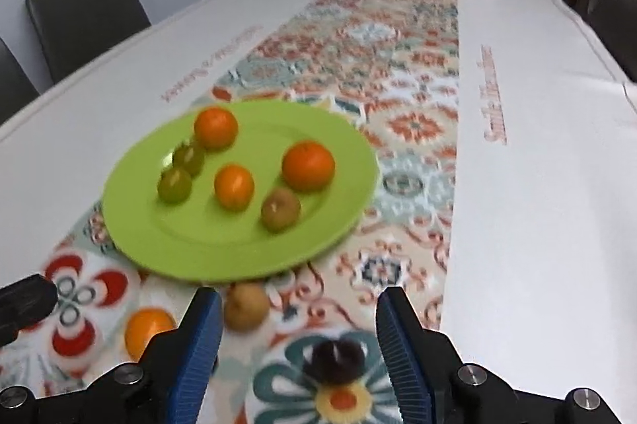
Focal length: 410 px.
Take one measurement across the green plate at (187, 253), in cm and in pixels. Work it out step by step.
True size: about 21.5 cm
Edges: (101, 212), (378, 166)
Size in pixels = sqrt((378 - 101)^2 + (212 - 166)^2) = 281 px
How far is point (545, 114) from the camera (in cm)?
39.5
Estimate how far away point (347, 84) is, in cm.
46.1
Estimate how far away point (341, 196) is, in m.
0.29
